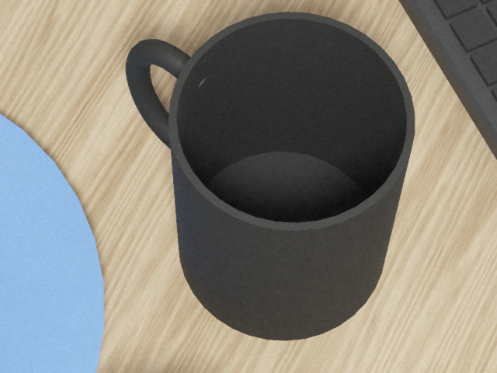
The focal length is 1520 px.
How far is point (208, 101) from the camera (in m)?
0.594
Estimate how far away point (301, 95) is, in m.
0.617
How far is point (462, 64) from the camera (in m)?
0.673
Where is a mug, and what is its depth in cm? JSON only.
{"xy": [281, 158], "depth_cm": 66.3}
